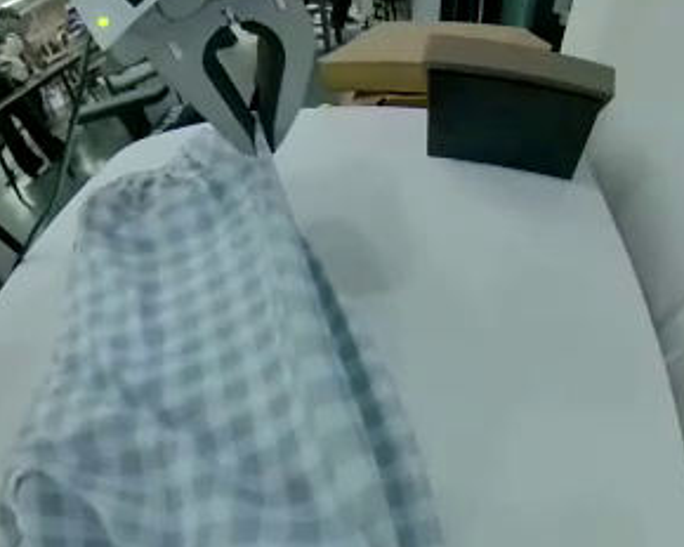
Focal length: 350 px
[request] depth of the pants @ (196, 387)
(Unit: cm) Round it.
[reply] 19 cm.
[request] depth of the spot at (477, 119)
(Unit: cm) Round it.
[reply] 31 cm.
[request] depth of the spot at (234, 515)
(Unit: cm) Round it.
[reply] 13 cm.
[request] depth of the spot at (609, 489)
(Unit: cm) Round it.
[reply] 12 cm.
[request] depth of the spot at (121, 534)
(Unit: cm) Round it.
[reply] 13 cm.
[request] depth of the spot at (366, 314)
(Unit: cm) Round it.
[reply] 22 cm.
